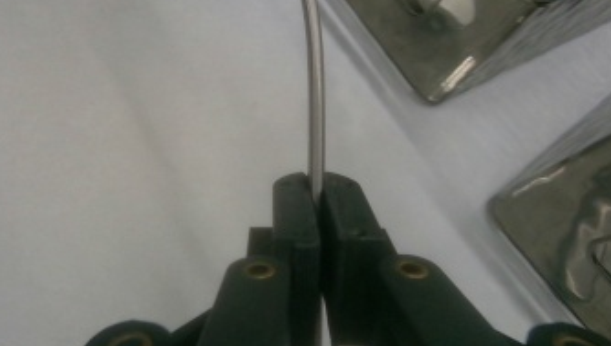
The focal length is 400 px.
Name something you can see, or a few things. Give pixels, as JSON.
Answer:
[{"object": "thin handle", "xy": [311, 96]}]

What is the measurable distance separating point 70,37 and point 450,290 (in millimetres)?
200

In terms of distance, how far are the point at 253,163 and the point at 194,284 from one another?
6.0cm

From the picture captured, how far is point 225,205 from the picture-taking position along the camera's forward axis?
173mm

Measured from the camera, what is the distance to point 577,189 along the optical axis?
0.17 m

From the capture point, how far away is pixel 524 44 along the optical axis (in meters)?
0.21

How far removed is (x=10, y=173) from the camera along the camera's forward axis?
152mm

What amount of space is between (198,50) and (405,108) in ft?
0.38

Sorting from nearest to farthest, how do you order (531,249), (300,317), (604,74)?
(300,317) → (531,249) → (604,74)

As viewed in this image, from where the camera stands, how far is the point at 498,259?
0.665ft

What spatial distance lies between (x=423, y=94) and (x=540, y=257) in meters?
0.10

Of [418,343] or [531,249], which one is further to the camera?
[531,249]

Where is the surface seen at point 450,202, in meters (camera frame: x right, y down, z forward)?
(0.074, 0.015, 0.208)

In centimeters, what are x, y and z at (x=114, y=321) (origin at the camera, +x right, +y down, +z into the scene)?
(-7.2, 5.6, 14.3)

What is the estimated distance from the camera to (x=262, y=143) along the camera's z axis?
19.1 cm

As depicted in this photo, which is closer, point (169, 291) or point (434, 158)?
point (169, 291)

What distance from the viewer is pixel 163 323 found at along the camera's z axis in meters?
0.15

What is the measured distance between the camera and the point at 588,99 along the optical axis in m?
0.27
